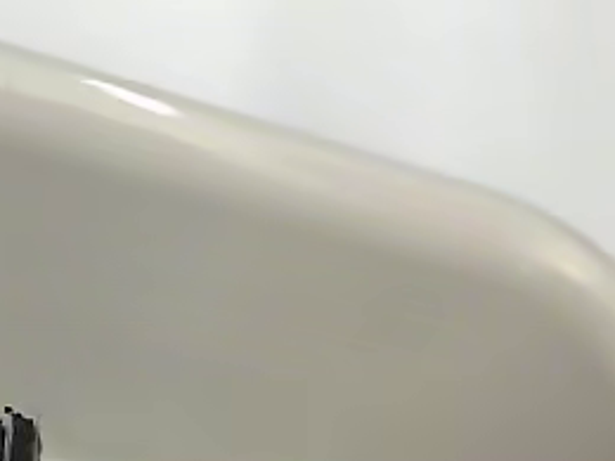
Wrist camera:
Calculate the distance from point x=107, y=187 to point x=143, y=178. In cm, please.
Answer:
Approx. 0.6 cm
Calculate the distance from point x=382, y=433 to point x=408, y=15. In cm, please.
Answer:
Approx. 13.2 cm
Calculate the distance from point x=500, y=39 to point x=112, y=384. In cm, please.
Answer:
Approx. 16.0 cm
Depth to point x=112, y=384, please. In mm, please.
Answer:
Approx. 292 mm
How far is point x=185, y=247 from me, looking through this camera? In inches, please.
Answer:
Approx. 10.3 in
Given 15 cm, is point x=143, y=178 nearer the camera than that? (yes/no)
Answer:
No
